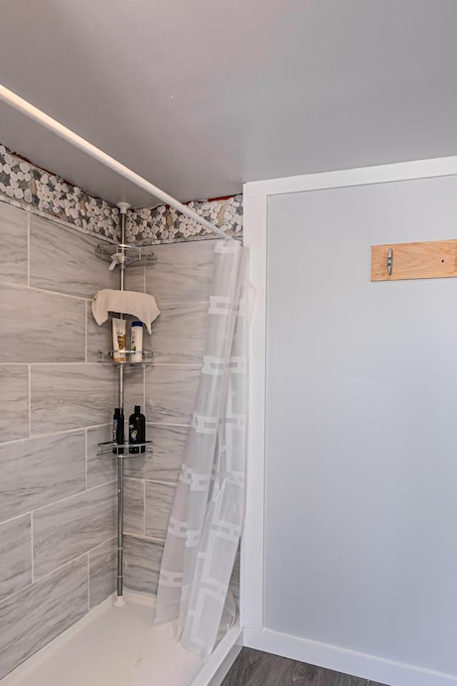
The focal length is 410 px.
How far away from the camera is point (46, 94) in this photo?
1319 millimetres

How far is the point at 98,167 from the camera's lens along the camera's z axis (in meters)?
1.77

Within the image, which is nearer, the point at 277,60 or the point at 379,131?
the point at 277,60

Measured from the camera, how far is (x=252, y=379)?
1.85 metres

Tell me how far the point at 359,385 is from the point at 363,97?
38.9 inches

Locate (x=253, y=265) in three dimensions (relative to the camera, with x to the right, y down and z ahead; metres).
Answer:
(0.12, -0.33, 1.87)

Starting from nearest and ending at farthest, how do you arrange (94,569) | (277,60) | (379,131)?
(277,60) → (379,131) → (94,569)

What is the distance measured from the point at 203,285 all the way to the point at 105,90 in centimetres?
92

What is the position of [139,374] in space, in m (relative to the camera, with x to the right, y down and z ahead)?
(-0.46, 0.18, 2.17)

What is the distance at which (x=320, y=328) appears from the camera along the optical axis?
1.75m

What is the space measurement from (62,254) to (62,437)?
796 mm

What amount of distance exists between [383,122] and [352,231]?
0.42 m

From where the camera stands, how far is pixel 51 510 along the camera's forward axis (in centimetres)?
176

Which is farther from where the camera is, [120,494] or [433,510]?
[120,494]

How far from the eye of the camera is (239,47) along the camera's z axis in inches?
43.2

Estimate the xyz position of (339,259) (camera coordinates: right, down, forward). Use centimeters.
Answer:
(46, -34, 174)

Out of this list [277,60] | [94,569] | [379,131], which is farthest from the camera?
[94,569]

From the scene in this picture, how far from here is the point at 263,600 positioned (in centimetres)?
177

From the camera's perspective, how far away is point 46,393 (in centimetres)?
176

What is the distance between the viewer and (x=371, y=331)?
1.67 meters

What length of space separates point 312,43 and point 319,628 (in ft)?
6.77

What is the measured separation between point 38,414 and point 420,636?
5.83 feet
